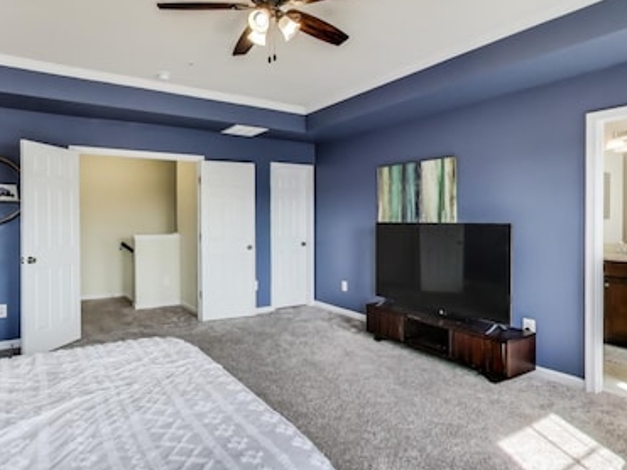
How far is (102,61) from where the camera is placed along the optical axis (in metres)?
3.23

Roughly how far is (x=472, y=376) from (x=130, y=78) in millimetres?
3901

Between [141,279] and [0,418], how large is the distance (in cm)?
444

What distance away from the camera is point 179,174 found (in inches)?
224

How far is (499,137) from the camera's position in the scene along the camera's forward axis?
3.82 meters

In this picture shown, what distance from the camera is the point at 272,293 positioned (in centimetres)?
555

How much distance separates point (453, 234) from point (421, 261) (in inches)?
16.6

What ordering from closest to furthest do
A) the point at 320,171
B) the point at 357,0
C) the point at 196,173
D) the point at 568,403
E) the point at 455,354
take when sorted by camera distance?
the point at 357,0, the point at 568,403, the point at 455,354, the point at 196,173, the point at 320,171

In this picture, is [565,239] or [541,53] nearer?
[541,53]

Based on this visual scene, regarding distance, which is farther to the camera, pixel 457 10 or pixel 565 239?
pixel 565 239

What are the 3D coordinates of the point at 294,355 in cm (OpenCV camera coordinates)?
(-20, 108, 378)

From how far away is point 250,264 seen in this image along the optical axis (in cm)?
526

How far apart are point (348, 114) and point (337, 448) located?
3.20 metres

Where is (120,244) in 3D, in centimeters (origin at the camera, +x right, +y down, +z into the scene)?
(-314, 14, 632)

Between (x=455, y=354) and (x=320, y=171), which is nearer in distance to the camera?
(x=455, y=354)

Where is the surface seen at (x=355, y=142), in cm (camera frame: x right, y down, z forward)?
(48, -117, 526)

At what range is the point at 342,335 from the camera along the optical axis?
14.6 ft

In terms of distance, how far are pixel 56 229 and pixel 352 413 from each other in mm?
3118

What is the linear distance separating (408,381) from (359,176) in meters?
2.66

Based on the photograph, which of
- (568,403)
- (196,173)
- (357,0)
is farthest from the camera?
(196,173)

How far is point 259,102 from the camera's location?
4.56m

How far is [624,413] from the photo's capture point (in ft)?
9.70

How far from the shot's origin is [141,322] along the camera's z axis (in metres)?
4.79
